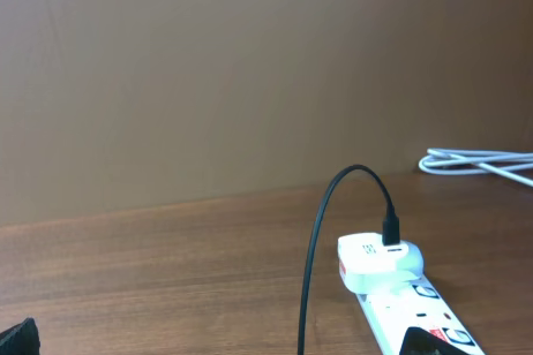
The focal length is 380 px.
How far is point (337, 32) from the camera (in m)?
0.52
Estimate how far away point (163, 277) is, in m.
0.45
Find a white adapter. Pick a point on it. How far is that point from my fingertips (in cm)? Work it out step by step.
Where the fingertips would meet: at (219, 343), depth: about 9.5 cm
White adapter: at (381, 270), depth: about 32.3 cm
Ahead = object depth - fingertip depth = 32.3 - 9.5 = 22.8 cm
Right of the fingertips: about 14.0 cm
Down from the fingertips: about 2.1 cm
Distance = sqrt(ahead^2 + right^2 + down^2) = sqrt(22.8^2 + 14.0^2 + 2.1^2) = 26.8 cm
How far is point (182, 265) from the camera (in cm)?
46.4
